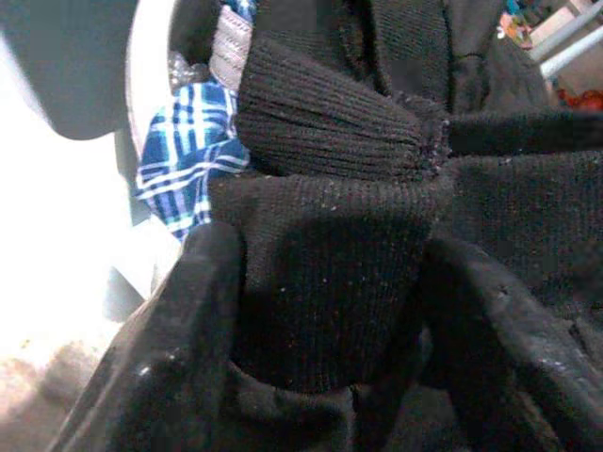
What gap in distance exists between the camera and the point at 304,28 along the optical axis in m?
0.152

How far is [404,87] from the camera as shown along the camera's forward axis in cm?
14.3

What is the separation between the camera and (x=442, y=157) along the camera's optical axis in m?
0.089

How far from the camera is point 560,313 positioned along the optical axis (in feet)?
0.369

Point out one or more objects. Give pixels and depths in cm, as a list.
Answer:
- blue plaid cloth [193, 155]: 12.4 cm

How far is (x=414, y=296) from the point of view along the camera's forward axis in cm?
9.3

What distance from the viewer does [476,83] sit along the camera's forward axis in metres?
0.166

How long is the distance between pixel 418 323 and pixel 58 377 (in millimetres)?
627

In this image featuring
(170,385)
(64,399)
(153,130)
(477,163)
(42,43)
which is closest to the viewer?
(170,385)

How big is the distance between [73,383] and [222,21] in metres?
0.581

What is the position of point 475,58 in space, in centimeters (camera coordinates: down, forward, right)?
(-7.4, 16.1, 7.4)

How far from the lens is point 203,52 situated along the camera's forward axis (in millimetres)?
198

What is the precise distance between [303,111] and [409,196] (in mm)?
33

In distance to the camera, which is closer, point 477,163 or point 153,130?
point 477,163

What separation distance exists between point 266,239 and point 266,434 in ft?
0.177

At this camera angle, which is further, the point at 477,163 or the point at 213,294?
the point at 477,163

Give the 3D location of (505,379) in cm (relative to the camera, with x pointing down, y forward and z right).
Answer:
(2.5, 6.1, 3.3)

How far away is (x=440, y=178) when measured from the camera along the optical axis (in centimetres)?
8.5
